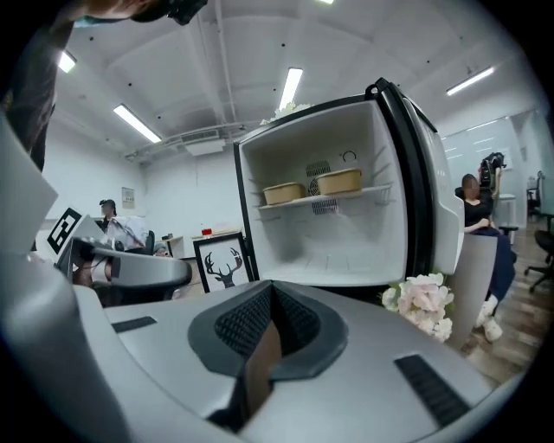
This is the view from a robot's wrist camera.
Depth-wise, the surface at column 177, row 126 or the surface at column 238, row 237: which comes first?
surface at column 238, row 237
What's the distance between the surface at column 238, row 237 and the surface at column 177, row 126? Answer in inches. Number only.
146
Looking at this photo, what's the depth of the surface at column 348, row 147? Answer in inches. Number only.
16
